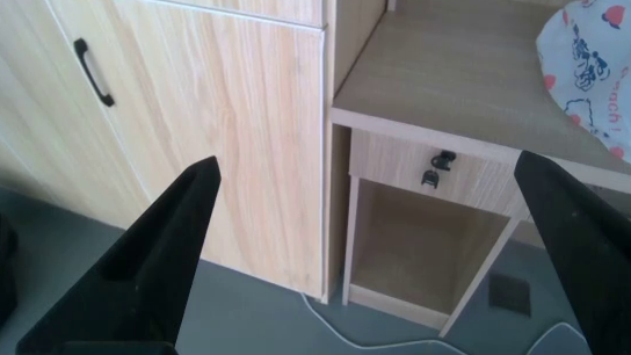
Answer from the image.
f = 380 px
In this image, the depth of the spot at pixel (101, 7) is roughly 55.0 centimetres.
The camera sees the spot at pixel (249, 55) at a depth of 51.9 centimetres.
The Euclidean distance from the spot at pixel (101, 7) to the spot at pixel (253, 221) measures 45.6 centimetres.
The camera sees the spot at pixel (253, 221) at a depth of 81.0 centimetres.
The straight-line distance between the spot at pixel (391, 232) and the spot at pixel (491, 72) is 55.3 centimetres.
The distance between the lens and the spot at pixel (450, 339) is 95.4 centimetres.
